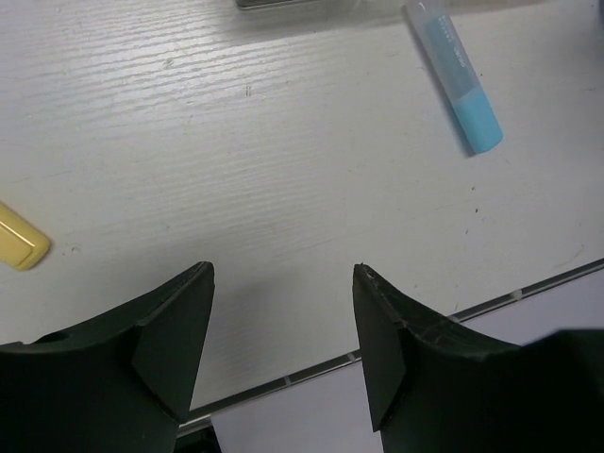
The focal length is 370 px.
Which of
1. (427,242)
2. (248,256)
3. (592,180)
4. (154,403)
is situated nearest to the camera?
(154,403)

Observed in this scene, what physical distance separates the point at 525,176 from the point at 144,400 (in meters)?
0.323

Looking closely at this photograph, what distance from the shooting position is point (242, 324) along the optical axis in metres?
0.260

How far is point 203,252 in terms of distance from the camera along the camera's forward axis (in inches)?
9.56

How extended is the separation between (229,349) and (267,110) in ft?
0.541

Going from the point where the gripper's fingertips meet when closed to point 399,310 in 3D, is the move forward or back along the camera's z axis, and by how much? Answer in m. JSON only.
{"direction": "back", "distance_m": 0.055}

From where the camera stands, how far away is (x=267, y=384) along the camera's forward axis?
0.276 meters

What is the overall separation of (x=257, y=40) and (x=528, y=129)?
22.4 cm

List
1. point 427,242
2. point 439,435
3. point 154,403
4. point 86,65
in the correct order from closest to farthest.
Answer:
point 439,435, point 154,403, point 86,65, point 427,242

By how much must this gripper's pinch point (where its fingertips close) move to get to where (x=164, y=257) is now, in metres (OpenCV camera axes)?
(-0.078, 0.001, 0.087)

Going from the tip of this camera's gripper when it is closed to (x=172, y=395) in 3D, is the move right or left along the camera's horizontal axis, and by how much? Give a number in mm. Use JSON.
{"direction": "left", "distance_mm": 29}

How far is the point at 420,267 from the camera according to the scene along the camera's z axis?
0.953 feet

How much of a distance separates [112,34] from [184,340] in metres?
0.184

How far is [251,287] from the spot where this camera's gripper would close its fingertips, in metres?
0.112

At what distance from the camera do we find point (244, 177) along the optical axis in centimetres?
24.1

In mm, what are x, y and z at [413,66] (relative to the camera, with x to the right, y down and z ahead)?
(83, -114, 257)

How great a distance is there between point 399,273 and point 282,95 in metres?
0.157

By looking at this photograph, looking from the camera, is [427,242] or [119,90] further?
[427,242]

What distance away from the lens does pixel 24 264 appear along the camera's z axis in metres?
0.206

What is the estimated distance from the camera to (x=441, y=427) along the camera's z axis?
64 mm

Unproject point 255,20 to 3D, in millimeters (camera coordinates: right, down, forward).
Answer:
(-24, -128, 224)

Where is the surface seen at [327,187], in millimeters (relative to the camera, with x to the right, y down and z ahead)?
(23, -30, 257)

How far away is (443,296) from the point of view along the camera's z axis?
0.302 metres

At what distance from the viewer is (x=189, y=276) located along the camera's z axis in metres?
0.125

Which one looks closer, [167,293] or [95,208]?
[167,293]

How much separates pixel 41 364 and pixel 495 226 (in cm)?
32.4

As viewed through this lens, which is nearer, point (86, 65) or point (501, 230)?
point (86, 65)
